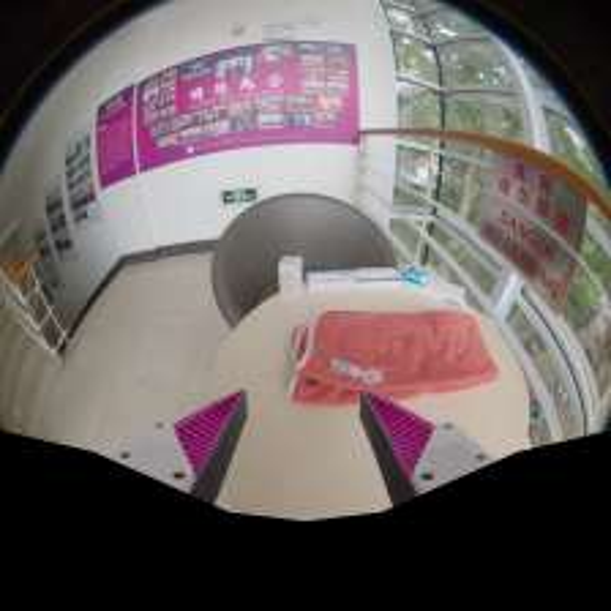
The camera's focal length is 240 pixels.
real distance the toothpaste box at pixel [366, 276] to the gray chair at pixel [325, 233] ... 25 inches.
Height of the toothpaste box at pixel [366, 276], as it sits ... 1 inch.
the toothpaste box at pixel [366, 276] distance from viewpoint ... 21 inches.
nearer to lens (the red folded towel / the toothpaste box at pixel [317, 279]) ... The red folded towel.
